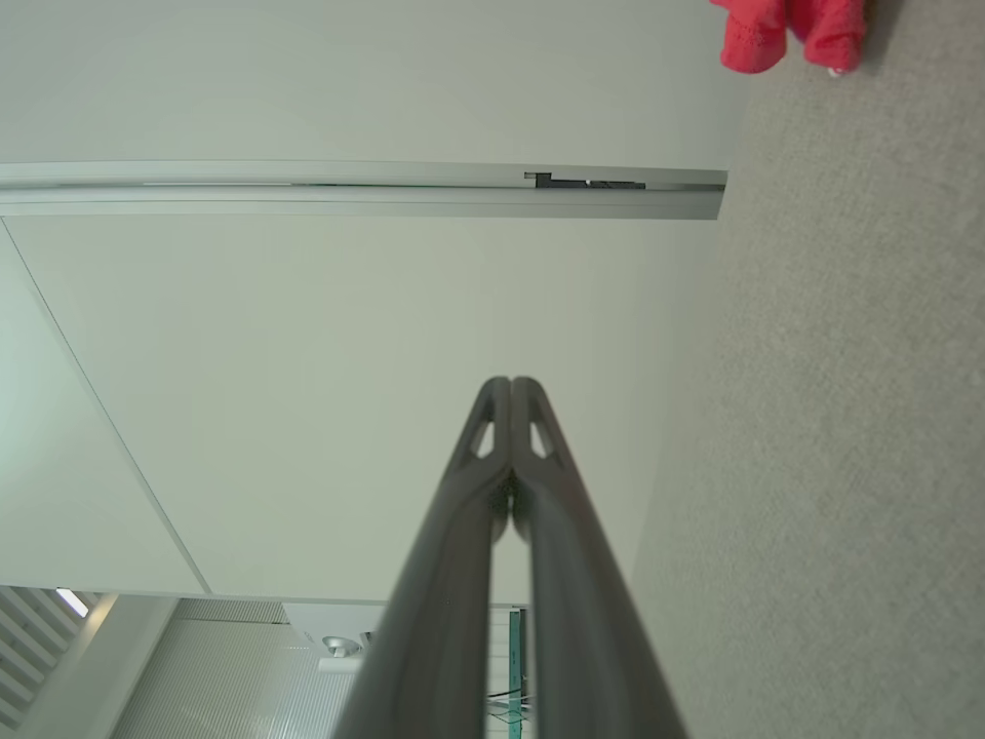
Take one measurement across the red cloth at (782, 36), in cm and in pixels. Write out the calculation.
Real size ≈ 5.1 cm
Edge pixels: (725, 36), (862, 36)
Size in the image = 862 - 725 = 137 px
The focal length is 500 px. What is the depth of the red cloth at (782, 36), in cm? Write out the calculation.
Distance = focal length · real size / size in the image = 500 · 5.1 / 137 = 18.6 cm
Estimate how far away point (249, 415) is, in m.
0.89
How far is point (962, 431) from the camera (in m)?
0.15
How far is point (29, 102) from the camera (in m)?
0.59
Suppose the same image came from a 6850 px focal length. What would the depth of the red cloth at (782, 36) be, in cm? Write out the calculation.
Distance = focal length · real size / size in the image = 6850 · 5.1 / 137 = 255.0 cm
